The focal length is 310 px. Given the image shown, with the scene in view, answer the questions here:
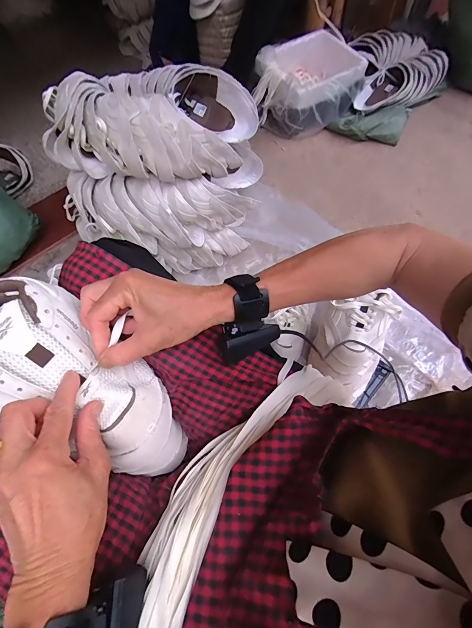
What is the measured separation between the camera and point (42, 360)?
283 millimetres

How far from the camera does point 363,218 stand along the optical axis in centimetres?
108.8

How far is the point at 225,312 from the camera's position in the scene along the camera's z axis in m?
0.30

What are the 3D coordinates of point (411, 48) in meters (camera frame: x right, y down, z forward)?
(0.678, -1.027, 1.202)

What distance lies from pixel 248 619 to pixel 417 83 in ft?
5.08

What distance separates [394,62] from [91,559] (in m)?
1.66

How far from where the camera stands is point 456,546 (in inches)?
5.75

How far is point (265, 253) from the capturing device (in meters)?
0.91

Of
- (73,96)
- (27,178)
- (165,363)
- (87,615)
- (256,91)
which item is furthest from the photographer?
(256,91)

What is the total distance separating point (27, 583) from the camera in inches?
8.19

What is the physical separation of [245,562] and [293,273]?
0.24 metres

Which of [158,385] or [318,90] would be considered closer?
[158,385]

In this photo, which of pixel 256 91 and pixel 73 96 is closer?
pixel 73 96

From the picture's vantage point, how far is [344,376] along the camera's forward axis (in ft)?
2.17

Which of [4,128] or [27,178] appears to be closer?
[27,178]

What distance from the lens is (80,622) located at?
0.20 metres

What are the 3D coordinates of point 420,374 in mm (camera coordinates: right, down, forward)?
(445, 147, 748)

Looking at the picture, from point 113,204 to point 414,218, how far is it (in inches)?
38.61

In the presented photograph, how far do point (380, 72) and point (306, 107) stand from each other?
43.9cm

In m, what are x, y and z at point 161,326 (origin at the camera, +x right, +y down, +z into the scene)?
(-0.067, 0.011, 0.281)

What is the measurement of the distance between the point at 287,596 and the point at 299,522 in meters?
0.04

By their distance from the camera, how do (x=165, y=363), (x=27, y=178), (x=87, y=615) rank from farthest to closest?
(x=27, y=178) → (x=165, y=363) → (x=87, y=615)

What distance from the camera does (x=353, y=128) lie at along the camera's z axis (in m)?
1.12
